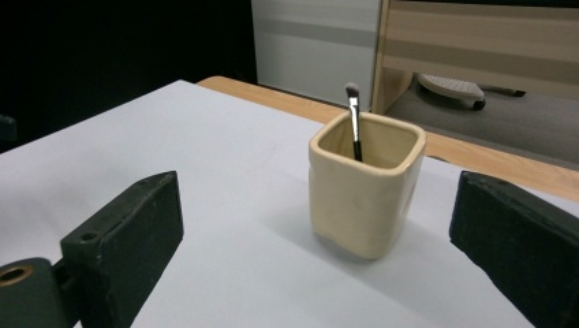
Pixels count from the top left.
please estimate depth for pixel (x=551, y=36)
A: 646 mm
B: 1036 mm
Answer:
B
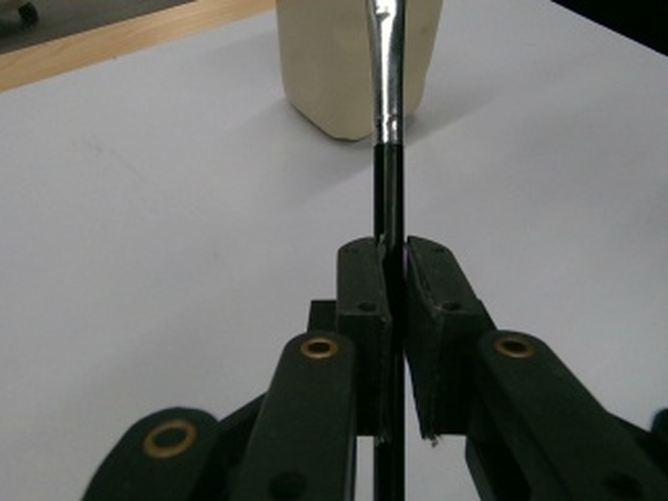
please estimate depth for pixel (x=287, y=80)
A: 307 mm
B: 480 mm
Answer:
A
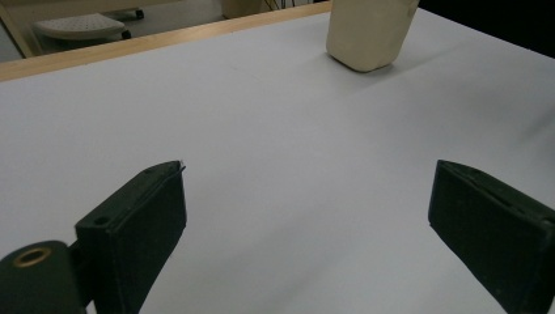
please estimate depth for pixel (x=60, y=288)
A: 81 mm
B: 50 mm
Answer:
B
